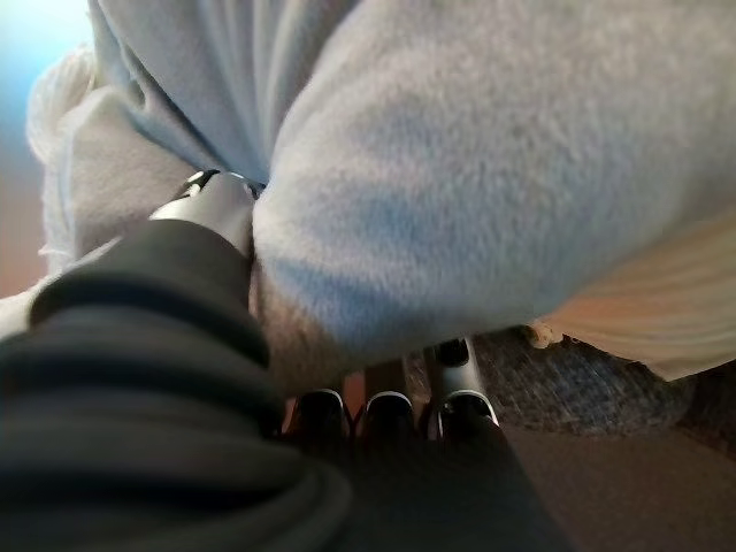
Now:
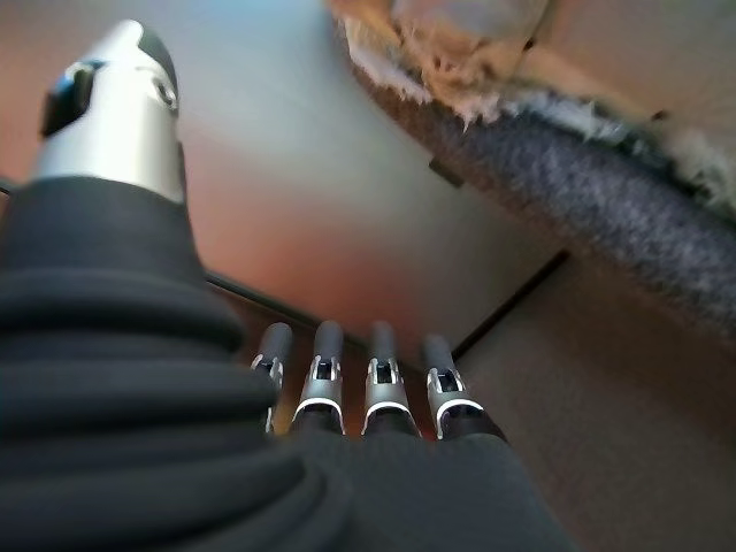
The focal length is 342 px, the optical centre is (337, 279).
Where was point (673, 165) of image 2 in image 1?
[529, 331]
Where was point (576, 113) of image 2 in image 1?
moved
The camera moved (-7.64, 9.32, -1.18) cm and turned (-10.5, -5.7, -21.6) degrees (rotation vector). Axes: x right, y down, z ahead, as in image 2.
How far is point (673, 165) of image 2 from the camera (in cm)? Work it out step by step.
Match in image 1: (529, 331)
Lens distortion: small
With the camera's turn undone = (529, 331) rotated by (10.5, 5.7, 21.6) degrees = (546, 346)
Disparity in y = 346 − 165 = 181 px
Pixels from centre = 346 − 279 = 67 px
Depth = (focal length × move down − pixels from centre × move ahead) / disparity = (342 × 9.32 − 67 × (-1.18)) / 181 = (3187.44 − (-79.06)) / 181 = 3266.5 / 181 = 18.0 cm
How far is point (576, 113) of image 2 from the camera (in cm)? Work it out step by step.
Match in image 1: it moved, so can't triangulate
Estimated depth ≈ 19.2 cm
